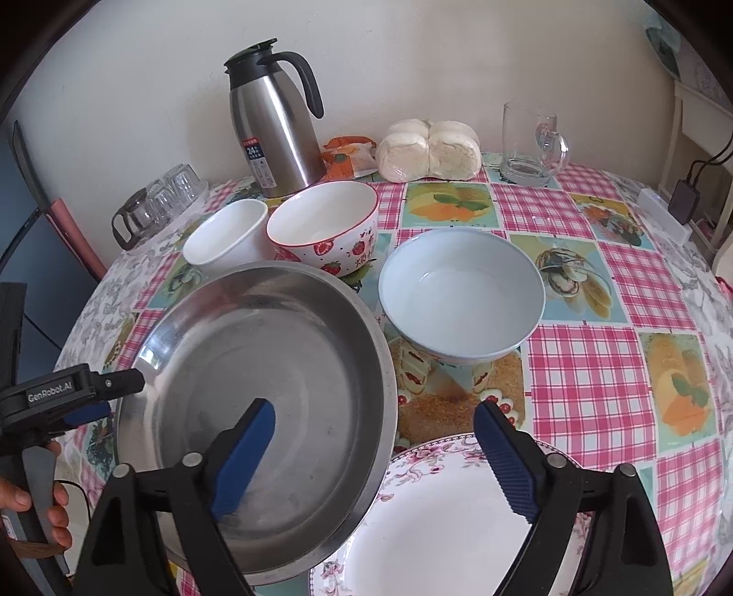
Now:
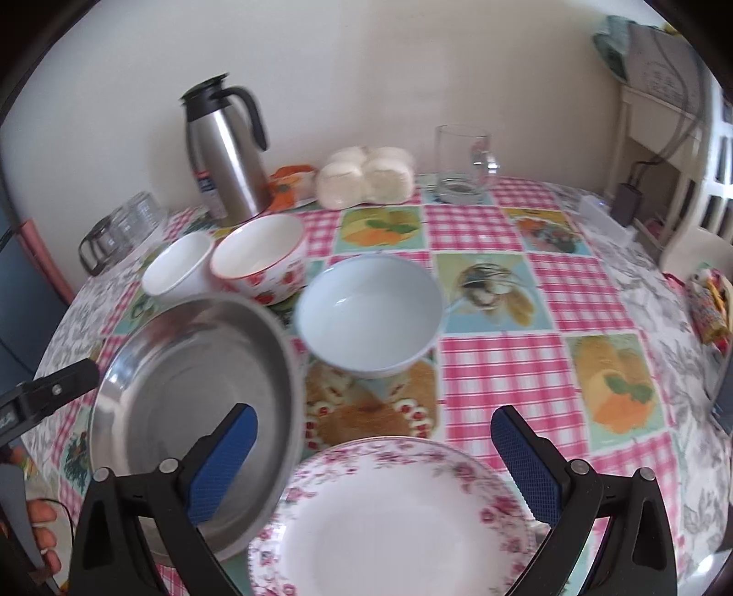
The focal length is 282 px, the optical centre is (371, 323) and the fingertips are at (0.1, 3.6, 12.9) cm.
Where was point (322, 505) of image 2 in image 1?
[398, 509]
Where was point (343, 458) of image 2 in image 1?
[431, 457]
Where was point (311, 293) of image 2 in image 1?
[392, 265]
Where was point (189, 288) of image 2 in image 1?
[239, 257]
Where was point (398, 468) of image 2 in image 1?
[486, 467]
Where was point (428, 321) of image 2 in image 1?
[528, 303]
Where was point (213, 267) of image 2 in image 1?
[268, 235]
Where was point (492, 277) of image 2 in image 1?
[569, 263]
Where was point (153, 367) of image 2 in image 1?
[195, 345]
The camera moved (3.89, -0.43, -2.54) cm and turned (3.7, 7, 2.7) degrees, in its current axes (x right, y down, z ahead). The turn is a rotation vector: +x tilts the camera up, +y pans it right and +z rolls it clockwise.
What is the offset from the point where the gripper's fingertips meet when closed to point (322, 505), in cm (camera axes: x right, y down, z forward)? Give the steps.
In image 1: (398, 509)
Lens distortion: too large to triangulate
Estimated depth ≈ 16.5 cm
Right of the camera ≈ -3.4 cm
Down from the camera ≈ 12.8 cm
Offset = (right, down, depth) - fingertips = (-3.4, 12.8, 16.5) - (0.1, 3.6, 12.9) = (-3.5, 9.2, 3.6) cm
Between the fingers? no
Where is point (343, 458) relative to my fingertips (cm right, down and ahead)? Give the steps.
In image 1: (431, 457)
Lens distortion: too large to triangulate
Estimated depth ≈ 17.3 cm
Right of the camera ≈ -1.9 cm
Down from the camera ≈ 9.1 cm
Offset = (right, down, depth) - fingertips = (-1.9, 9.1, 17.3) - (0.1, 3.6, 12.9) = (-2.0, 5.5, 4.4) cm
Between the fingers? no
